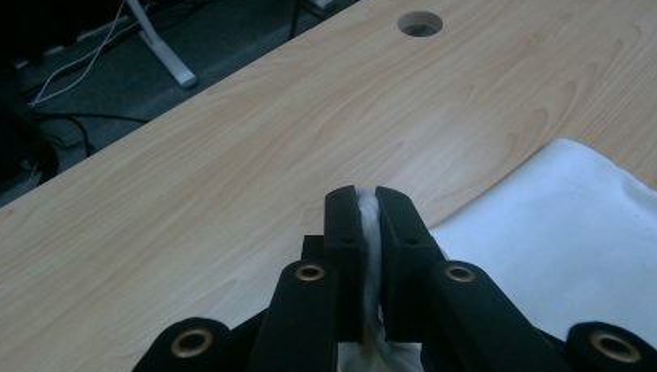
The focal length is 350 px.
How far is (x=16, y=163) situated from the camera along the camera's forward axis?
3.998 ft

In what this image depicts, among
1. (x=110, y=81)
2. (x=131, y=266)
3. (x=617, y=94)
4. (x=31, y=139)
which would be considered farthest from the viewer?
(x=110, y=81)

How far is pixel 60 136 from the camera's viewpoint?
138.6cm

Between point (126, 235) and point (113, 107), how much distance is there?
4.663ft

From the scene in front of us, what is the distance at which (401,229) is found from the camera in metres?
0.08

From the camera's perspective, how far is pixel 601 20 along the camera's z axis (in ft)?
1.20

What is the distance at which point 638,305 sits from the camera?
20.3 centimetres

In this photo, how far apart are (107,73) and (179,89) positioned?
398 mm

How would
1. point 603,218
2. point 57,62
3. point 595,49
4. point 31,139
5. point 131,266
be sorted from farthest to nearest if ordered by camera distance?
point 57,62 → point 31,139 → point 595,49 → point 131,266 → point 603,218

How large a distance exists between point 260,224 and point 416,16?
0.986 feet

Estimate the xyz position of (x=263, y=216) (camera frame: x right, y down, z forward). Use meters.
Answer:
(-0.052, 0.024, 0.278)

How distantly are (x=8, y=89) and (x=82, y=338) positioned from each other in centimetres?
181.2

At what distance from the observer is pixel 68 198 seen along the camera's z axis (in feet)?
1.00

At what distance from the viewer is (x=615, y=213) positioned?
23.7cm

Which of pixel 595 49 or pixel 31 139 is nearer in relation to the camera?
pixel 595 49

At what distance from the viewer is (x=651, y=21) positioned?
356mm

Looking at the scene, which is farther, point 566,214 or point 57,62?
point 57,62

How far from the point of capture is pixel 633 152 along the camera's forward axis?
0.906 feet

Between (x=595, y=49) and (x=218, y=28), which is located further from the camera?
(x=218, y=28)

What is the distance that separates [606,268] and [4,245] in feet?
1.47

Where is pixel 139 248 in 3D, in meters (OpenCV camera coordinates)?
(-0.148, 0.049, 0.273)

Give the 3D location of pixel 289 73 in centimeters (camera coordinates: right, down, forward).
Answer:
(-4.1, -11.8, 36.7)

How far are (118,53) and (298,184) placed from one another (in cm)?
175.9
